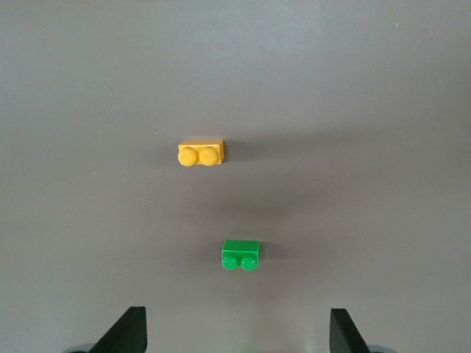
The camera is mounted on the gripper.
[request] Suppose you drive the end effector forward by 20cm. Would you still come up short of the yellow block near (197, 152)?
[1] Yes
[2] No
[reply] [1]
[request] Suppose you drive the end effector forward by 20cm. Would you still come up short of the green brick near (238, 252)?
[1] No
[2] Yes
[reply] [2]
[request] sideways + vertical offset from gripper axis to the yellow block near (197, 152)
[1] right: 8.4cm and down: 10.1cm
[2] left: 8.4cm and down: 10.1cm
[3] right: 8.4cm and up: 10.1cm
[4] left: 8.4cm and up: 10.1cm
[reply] [4]
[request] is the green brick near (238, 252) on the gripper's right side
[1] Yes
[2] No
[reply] [2]
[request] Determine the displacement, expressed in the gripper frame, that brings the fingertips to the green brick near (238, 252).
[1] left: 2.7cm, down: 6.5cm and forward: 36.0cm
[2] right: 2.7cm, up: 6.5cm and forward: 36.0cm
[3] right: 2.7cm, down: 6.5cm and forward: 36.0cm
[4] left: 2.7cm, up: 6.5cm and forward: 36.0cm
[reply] [1]
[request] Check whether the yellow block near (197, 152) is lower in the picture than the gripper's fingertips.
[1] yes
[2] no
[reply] [2]
